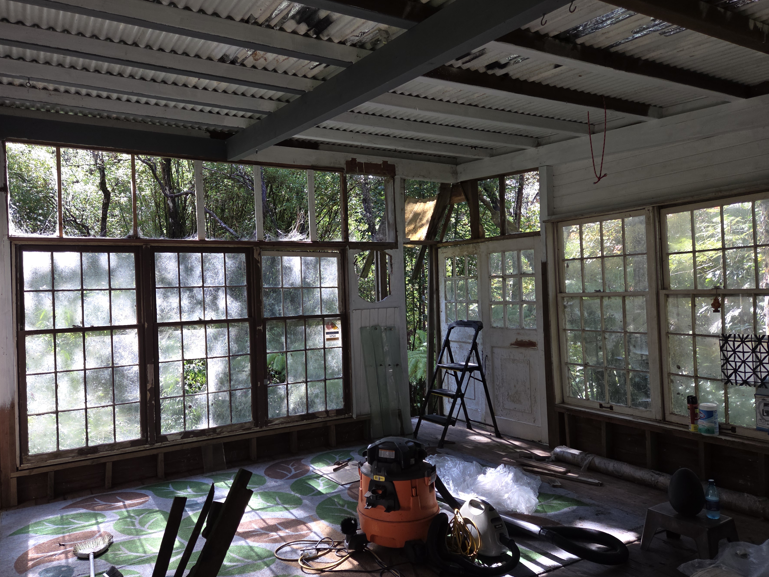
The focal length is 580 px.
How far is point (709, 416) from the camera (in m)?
4.00
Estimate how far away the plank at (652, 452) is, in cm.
462.3
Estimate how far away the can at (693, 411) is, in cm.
416.5
